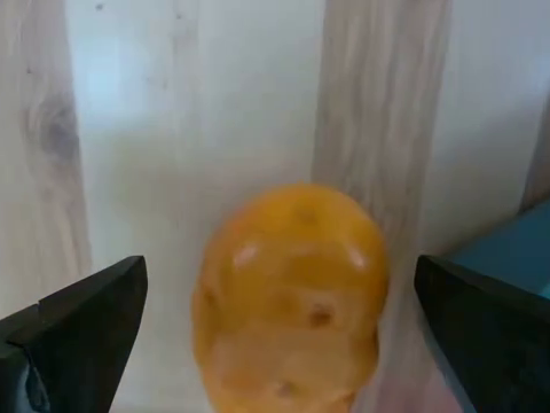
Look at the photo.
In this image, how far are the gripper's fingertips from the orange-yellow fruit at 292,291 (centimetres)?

roughly 1.0 cm

